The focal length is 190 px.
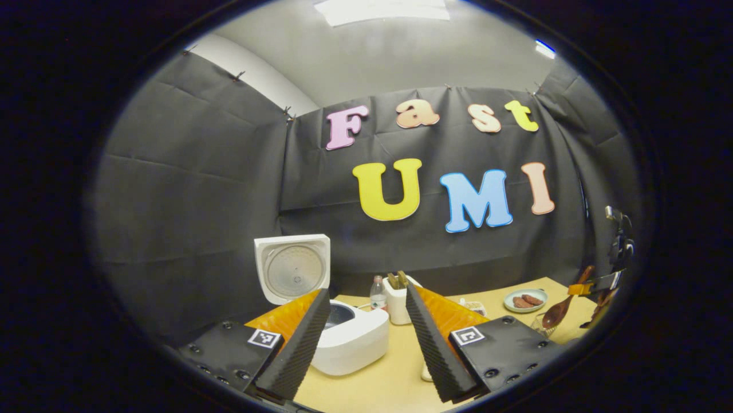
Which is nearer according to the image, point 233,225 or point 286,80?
point 233,225

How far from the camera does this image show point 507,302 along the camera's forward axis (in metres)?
0.527

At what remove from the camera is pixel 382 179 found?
38.37 inches

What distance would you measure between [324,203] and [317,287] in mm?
568

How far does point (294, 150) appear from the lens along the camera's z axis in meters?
1.206

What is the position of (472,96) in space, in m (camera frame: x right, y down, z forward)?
(0.719, -0.866, 0.860)

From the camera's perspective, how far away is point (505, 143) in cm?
78.4

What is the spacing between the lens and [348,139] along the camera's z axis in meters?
1.084

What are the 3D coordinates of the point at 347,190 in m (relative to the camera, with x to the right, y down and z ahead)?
(-0.107, -0.120, 1.017)

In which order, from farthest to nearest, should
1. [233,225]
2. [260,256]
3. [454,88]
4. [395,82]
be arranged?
[395,82], [454,88], [233,225], [260,256]

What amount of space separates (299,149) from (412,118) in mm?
810

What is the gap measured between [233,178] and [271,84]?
1.850 meters

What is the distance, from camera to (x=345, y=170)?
1.044m

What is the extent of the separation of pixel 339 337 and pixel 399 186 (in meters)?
0.823

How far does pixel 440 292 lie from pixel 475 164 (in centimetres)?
80.1

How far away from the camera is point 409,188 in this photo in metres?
0.919

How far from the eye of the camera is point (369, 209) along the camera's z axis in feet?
3.167

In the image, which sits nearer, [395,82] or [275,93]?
[275,93]

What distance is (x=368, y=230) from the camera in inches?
37.80

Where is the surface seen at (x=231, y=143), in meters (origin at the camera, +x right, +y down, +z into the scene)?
(-0.778, -0.427, 0.767)

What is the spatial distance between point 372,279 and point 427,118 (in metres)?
1.114

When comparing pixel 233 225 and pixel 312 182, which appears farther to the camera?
pixel 312 182

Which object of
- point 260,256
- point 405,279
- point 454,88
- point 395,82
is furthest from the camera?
point 395,82
